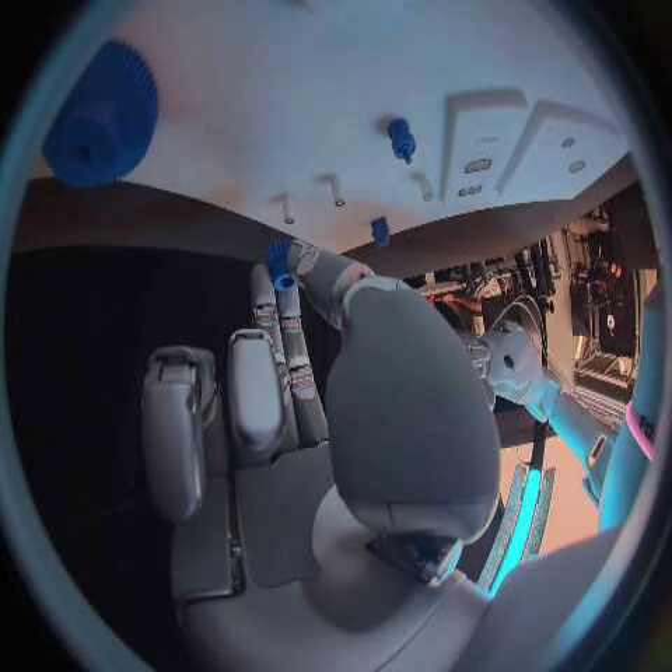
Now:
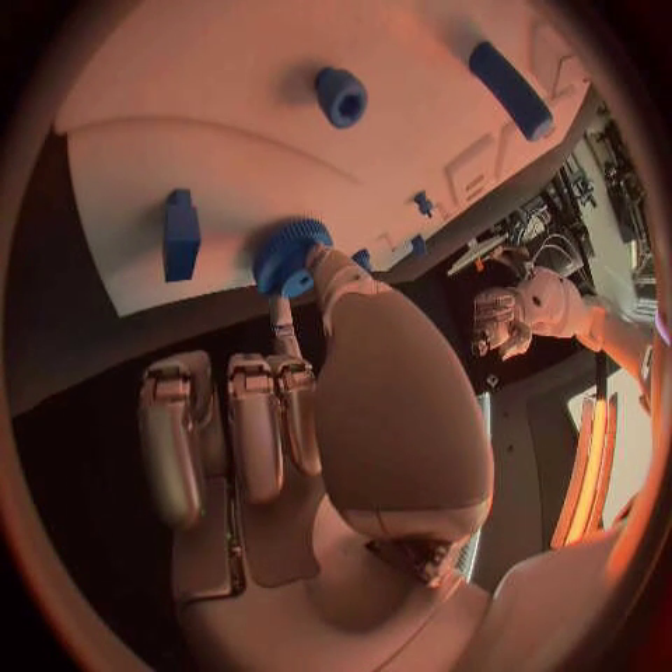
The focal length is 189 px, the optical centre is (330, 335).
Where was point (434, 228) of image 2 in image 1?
[406, 223]
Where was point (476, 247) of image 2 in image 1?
[433, 283]
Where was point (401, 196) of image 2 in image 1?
[368, 100]
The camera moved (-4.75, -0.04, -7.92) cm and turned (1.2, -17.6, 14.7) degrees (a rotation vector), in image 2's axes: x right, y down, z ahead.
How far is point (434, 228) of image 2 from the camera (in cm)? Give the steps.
In image 1: (406, 223)
Lens distortion: too large to triangulate
Depth ~ 26.0 cm
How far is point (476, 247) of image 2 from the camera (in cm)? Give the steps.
In image 1: (433, 283)
Lens distortion: too large to triangulate
Depth ~ 115.3 cm
